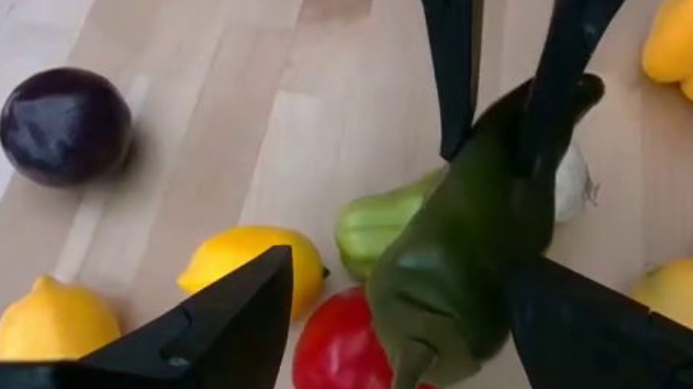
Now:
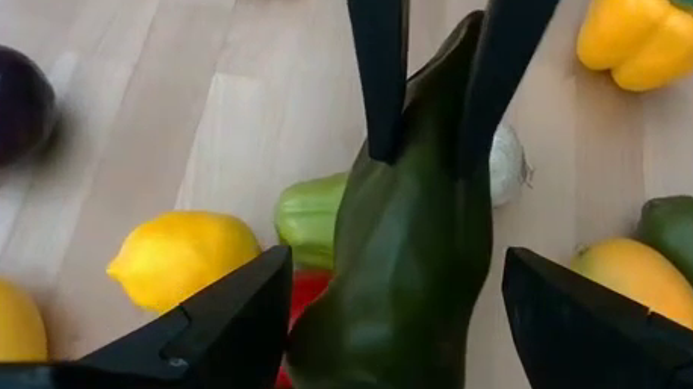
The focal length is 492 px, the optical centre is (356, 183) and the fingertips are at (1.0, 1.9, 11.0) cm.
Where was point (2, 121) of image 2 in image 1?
[86, 141]
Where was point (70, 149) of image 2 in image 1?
[144, 165]
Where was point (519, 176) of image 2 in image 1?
[583, 192]
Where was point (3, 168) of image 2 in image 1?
[85, 184]
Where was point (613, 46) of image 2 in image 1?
[683, 57]
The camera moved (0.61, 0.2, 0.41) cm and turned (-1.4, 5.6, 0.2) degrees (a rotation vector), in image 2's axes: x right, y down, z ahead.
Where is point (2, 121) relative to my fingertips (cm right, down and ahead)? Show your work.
In image 1: (86, 141)
Lens distortion: small, but the point shifts too little to triangulate reliably
Depth by eye ~ 23.8 cm
Right of the camera ~ -17.4 cm
Down from the camera ~ -3.0 cm
From the fingertips = (right, down, depth) - fingertips = (-17.4, -3.0, 23.8) - (1.0, 1.9, 11.0) = (-18.4, -4.9, 12.8) cm
Would closing now pinch that exact spot? no
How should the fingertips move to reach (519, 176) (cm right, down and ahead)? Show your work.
In image 1: (583, 192)
Lens distortion: small
Corrected for the turn = (583, 192) rotated by (1.4, -5.6, -0.2) degrees = (527, 179)
Shift in x = 527 - 519 = 8 px, too small to triangulate
Depth by eye ~ 27.5 cm
Right of the camera = (x - centre x) * depth / focal length = (519 - 356) * 27.5 / 492 = 9.1 cm
Down from the camera = (y - centre y) * depth / focal length = (176 - 183) * 27.5 / 492 = -0.4 cm
From the fingertips = (right, down, depth) - fingertips = (9.1, -0.4, 27.5) - (1.0, 1.9, 11.0) = (8.1, -2.3, 16.5) cm
Would closing now pinch that exact spot? no
